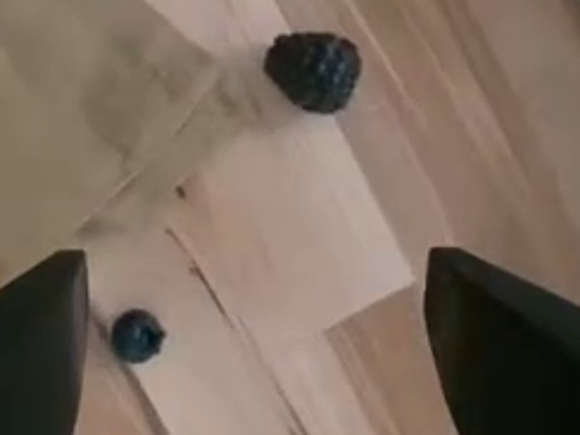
Regarding the picture, is the blackberry down or up from the tiny dark berry?
up
So in this shot, is the blackberry right or left of the tiny dark berry?
right
Is the blackberry narrow enough for the robot's fingers, which open to 6 centimetres? True or false?
true
